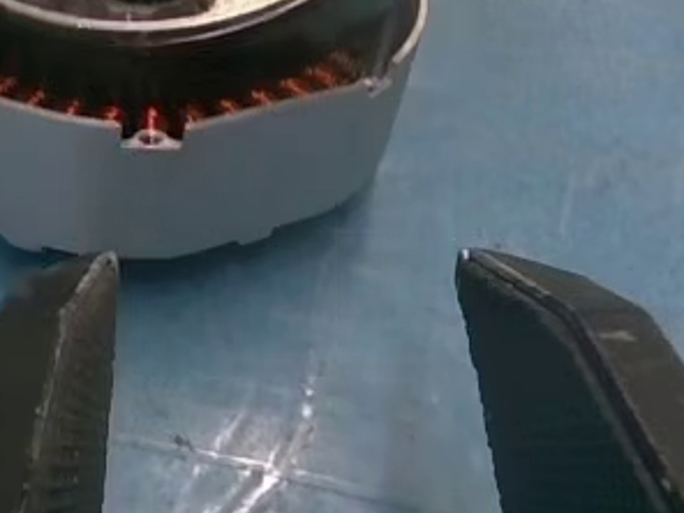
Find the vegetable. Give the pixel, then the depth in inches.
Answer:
The camera can't see the vegetable from here.
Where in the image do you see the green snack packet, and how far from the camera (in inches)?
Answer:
I don't see the green snack packet anywhere in the frame.
